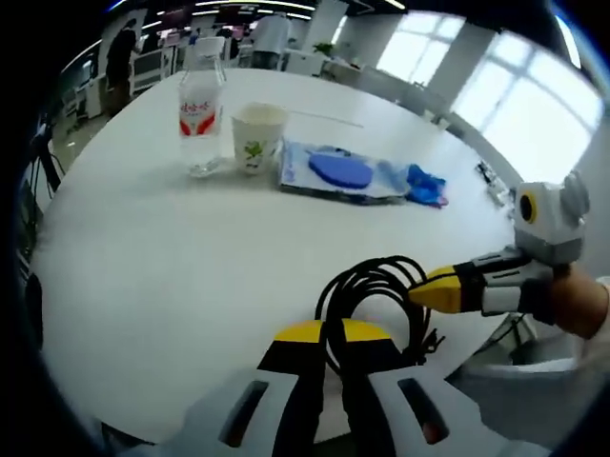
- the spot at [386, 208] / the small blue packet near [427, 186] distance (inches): 5.9
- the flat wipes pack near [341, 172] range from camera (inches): 11.8
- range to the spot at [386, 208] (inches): 12.0
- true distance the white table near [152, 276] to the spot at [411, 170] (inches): 16.3
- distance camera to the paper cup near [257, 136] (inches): 8.0
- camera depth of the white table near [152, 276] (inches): 5.5
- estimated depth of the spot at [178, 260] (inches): 6.2
